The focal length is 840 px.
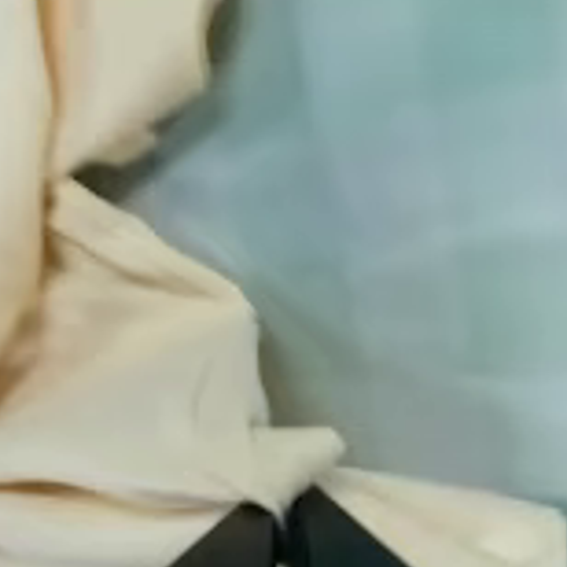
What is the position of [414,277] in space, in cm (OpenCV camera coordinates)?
(4.3, -0.2, 27.9)

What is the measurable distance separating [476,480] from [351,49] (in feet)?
0.485

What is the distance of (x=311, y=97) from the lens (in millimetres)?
281

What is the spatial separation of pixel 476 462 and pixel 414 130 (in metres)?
0.112

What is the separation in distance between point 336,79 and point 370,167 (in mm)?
30

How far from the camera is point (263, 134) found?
29.3cm

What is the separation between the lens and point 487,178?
25.9 cm

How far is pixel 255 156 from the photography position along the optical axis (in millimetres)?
296

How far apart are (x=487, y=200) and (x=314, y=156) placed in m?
0.060

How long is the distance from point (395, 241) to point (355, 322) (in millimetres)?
33

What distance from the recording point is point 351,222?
0.285 metres

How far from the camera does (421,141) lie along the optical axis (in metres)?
0.267

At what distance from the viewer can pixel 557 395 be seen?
0.266 m

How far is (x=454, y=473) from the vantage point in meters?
0.288

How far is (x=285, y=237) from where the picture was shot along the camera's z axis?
29.8 cm

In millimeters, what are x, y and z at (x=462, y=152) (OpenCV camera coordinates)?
(54, -40, 261)

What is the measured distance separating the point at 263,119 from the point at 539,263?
0.103 m

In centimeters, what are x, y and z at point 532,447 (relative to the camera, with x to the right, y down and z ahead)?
(8.1, 5.4, 27.3)
